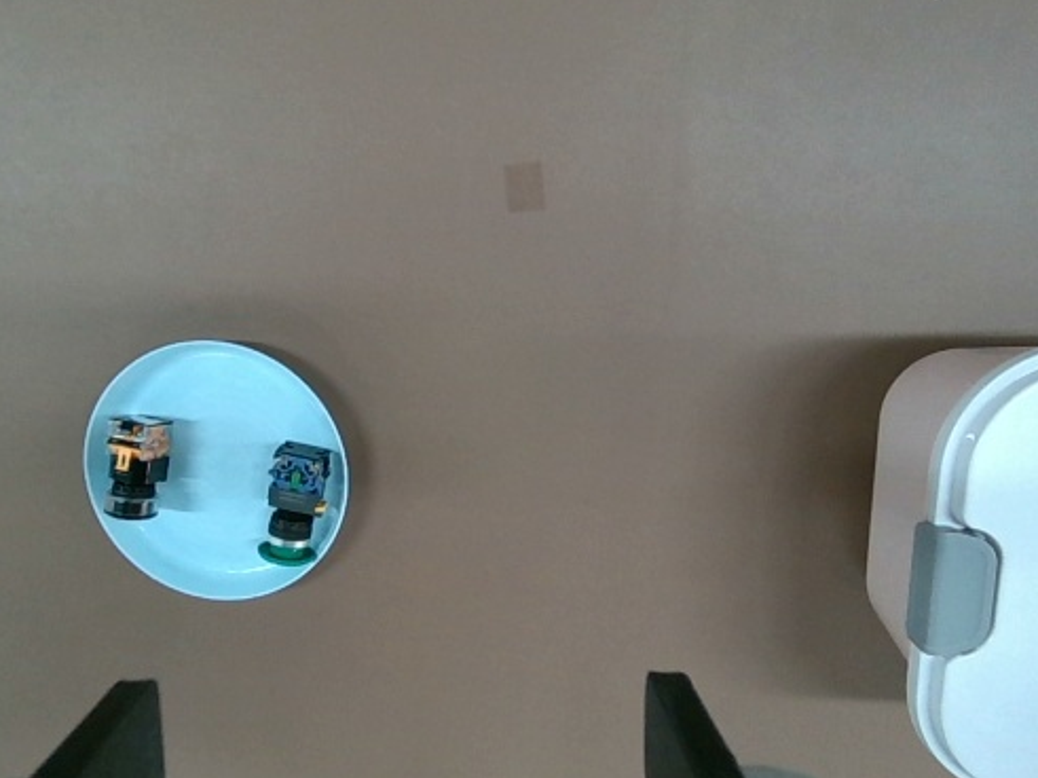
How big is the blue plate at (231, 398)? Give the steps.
Actual span: about 17.9 cm
Edges: (85, 470), (347, 470)
Span in pixels = 347 - 85 = 262 px
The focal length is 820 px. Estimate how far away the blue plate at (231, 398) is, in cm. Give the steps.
Distance from the camera = focal length * actual span / span in pixels = 820 * 17.9 / 262 = 56.0 cm
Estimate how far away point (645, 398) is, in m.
0.533
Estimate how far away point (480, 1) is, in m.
0.491
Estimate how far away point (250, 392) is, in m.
0.550
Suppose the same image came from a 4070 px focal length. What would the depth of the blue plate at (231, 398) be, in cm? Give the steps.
Distance from the camera = focal length * actual span / span in pixels = 4070 * 17.9 / 262 = 278.1 cm
